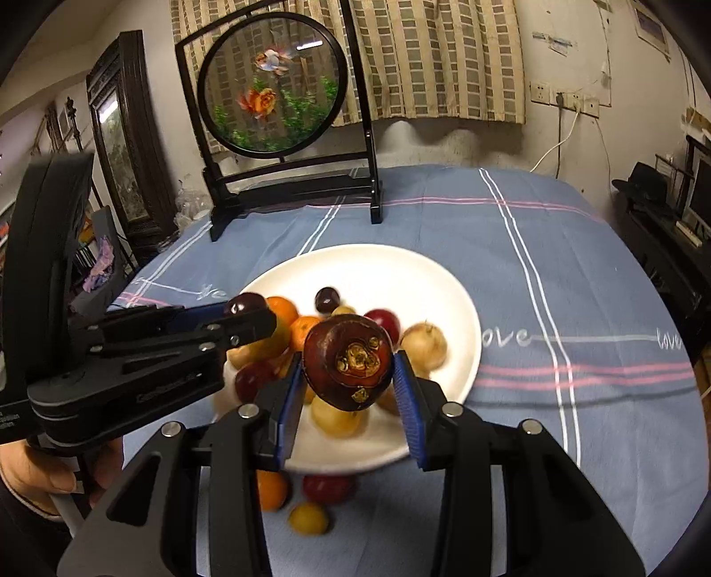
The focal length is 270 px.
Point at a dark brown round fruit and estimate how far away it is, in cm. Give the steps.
Position in the image: (346, 349)
Edge pixels: (347, 314), (347, 411)
Size in pixels = 411 − 314 = 97 px
Actual size ≈ 4.2 cm
Depth = focal length × actual size / size in pixels = 270 × 4.2 / 97 = 11.7 cm
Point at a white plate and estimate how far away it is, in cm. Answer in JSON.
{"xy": [401, 281], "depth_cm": 29.5}
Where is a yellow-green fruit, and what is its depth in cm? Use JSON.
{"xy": [307, 517], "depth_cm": 12.6}
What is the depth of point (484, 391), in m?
0.193
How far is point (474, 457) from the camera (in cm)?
5.4
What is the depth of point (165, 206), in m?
1.268
